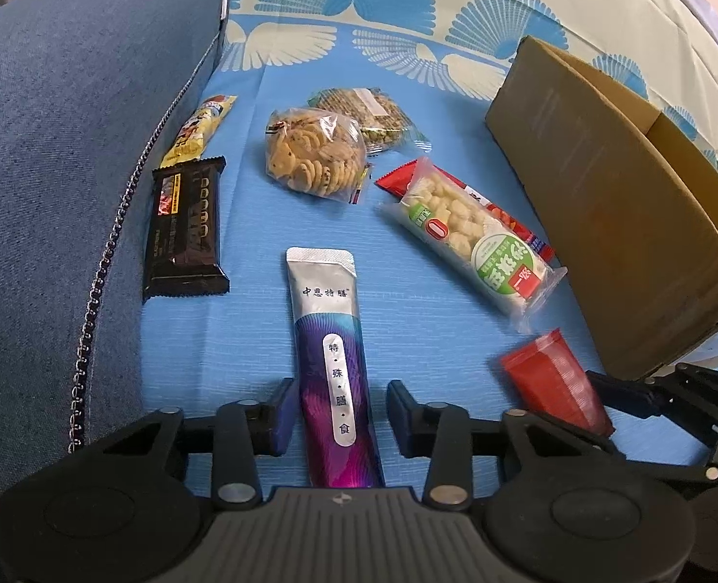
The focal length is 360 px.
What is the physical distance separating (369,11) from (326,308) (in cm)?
51.2

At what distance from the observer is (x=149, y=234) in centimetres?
19.3

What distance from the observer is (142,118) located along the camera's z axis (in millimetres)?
184

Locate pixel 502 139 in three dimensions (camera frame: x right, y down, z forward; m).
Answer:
(0.163, -0.171, 0.359)

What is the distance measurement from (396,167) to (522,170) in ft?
0.46

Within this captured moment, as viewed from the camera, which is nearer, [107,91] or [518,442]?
[518,442]

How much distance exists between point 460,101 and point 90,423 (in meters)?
0.50

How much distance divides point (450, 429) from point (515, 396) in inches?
5.06

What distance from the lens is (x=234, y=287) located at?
0.20 metres

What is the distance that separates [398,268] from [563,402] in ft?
0.43

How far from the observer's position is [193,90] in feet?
0.98

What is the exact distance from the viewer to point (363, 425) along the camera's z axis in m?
0.15

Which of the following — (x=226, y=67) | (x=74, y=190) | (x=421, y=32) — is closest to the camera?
(x=74, y=190)

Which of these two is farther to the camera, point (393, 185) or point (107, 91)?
point (393, 185)

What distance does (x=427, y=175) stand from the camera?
23.7 cm

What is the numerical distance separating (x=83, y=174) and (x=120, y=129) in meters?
0.05

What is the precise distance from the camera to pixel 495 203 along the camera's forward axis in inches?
11.88

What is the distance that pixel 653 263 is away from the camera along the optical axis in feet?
0.59

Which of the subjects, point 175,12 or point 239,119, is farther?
point 239,119

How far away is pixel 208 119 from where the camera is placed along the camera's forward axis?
0.26m

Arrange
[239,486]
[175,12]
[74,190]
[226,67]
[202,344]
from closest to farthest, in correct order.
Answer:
[239,486]
[74,190]
[202,344]
[175,12]
[226,67]

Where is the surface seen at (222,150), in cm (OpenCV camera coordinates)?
(-11.3, -11.8, 27.0)

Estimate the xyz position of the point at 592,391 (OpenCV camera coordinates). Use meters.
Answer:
(0.141, 0.059, 0.178)
